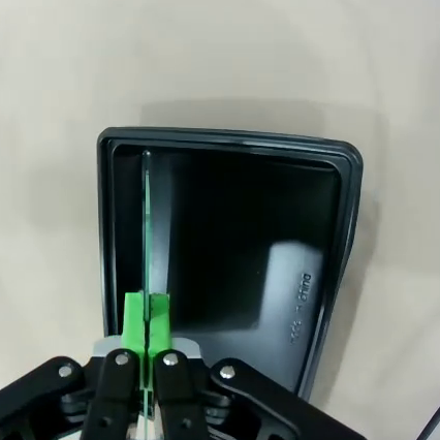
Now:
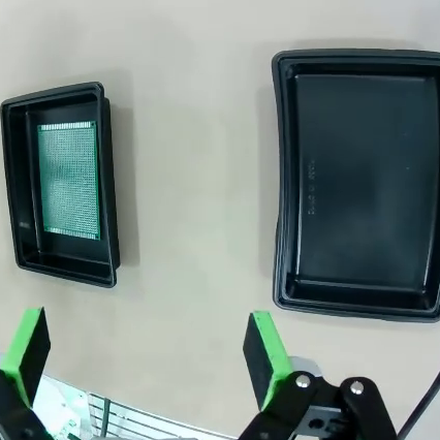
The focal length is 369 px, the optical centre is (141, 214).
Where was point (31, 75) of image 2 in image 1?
[157, 81]
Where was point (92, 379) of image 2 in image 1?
out of view
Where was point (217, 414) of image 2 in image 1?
out of view
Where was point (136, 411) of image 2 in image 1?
out of view
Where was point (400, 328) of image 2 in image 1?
out of view
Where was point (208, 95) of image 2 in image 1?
out of view
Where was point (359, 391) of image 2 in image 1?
on the gripper
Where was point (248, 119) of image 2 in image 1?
out of view
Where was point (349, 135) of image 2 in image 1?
out of view
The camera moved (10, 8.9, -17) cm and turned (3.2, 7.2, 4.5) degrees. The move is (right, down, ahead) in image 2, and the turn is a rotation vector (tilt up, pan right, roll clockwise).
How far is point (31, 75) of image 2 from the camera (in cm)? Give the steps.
In image 1: (157, 81)
Lens distortion: too large to triangulate
Depth by eye ≈ 38.1 cm
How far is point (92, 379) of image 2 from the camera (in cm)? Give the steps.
In image 1: out of view, so can't triangulate
Depth by eye ≈ 42.8 cm
